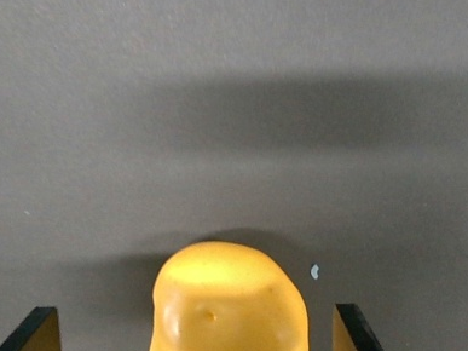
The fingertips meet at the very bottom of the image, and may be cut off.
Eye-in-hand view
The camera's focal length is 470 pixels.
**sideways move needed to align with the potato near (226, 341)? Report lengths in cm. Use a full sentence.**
With respect to the gripper tips, the lateral displacement of the potato near (226, 341) is 1.0cm to the right.

